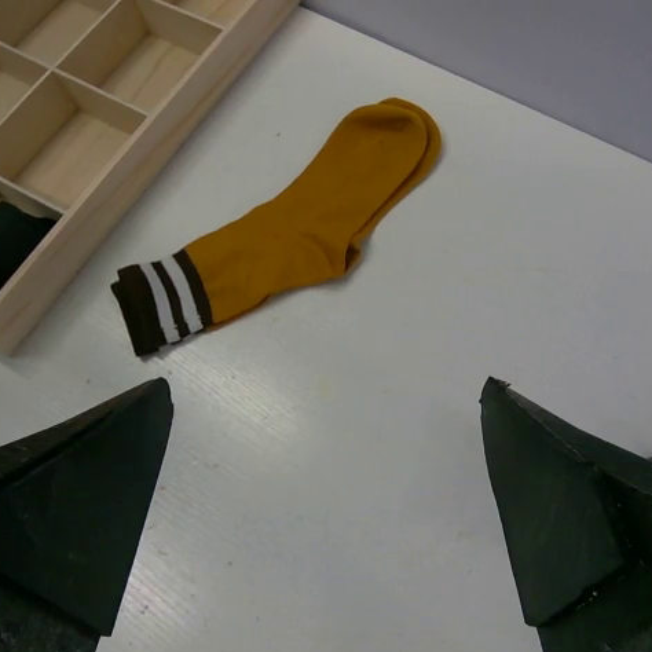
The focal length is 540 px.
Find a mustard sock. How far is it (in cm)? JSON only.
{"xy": [299, 240], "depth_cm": 44.1}
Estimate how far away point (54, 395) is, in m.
0.414
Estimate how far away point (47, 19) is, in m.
0.546
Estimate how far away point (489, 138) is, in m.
0.482
